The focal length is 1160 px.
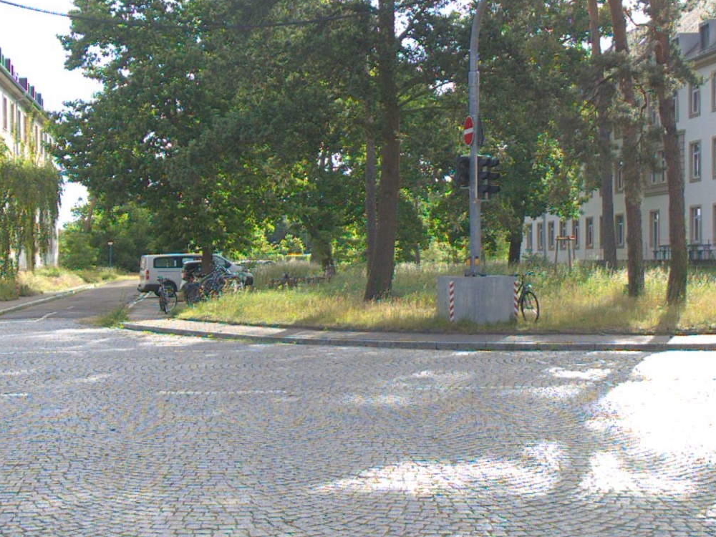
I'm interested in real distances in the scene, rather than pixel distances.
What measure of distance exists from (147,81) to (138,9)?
4070 millimetres

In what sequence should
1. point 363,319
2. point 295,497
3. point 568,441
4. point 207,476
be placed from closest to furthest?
point 295,497
point 207,476
point 568,441
point 363,319

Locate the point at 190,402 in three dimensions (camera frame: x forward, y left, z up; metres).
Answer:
(12.76, 1.86, -1.41)

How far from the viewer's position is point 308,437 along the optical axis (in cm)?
1026

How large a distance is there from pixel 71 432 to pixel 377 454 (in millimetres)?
2936

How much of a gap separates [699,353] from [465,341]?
4.46 metres

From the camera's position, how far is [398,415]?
11.6 meters

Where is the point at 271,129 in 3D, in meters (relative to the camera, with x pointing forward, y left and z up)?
(27.13, 2.06, 3.11)

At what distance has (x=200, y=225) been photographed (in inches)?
1677

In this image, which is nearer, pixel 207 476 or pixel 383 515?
pixel 383 515

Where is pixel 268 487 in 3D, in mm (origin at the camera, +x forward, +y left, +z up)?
(7864, 611, -1419)

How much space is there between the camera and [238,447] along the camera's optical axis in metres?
9.54

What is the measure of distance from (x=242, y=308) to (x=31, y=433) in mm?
17905

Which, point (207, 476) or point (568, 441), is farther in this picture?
point (568, 441)

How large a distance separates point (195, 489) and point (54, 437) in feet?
9.33

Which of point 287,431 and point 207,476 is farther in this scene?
point 287,431

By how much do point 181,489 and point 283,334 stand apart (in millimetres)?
16056

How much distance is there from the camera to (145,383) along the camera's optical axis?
14.6 meters

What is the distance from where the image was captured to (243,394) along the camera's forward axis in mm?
13384

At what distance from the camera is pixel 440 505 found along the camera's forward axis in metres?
7.38

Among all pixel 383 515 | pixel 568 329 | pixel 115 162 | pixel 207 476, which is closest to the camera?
pixel 383 515

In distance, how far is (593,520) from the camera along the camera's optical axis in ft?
22.6

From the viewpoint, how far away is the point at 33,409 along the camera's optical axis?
1193cm
